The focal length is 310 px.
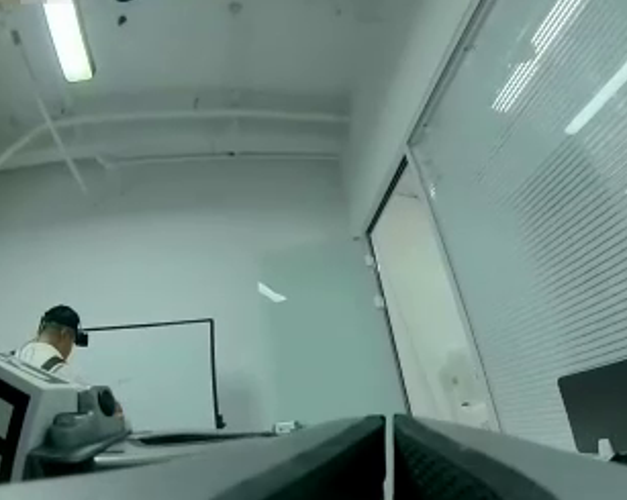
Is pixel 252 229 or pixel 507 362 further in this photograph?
pixel 252 229

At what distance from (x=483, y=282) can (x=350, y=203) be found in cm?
170.1

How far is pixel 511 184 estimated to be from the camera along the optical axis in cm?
90.1

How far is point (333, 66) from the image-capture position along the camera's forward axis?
94.60 inches

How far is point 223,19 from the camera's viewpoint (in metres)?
2.023

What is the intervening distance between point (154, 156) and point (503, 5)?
9.687 feet

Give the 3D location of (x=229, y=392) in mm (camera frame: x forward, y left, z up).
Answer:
(1951, 582, -931)

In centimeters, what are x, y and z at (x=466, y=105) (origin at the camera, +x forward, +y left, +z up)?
(113.7, -62.3, 63.4)

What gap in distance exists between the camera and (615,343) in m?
0.512

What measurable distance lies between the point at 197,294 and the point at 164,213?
834 mm

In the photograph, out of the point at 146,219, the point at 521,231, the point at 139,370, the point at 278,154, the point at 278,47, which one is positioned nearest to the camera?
the point at 521,231

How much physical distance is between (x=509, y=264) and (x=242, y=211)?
2.161m

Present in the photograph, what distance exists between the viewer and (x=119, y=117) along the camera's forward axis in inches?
96.22

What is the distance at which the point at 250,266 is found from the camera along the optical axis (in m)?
2.378

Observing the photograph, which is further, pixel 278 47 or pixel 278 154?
pixel 278 154

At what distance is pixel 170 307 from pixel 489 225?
2147mm

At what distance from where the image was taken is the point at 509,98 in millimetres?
885

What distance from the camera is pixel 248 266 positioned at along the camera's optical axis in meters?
2.378

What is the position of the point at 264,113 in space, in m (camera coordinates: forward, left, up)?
(2.589, 0.447, 1.166)

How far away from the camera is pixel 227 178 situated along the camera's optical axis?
9.174 ft

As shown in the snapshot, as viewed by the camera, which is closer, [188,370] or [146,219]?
[188,370]

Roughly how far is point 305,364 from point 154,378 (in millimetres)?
940

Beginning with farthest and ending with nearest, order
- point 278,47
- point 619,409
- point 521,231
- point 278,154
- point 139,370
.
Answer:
point 278,154 → point 278,47 → point 139,370 → point 521,231 → point 619,409
